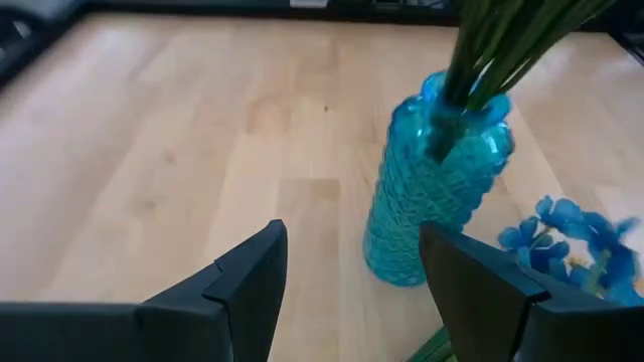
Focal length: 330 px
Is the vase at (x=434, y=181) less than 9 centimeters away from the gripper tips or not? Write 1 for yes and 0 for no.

1

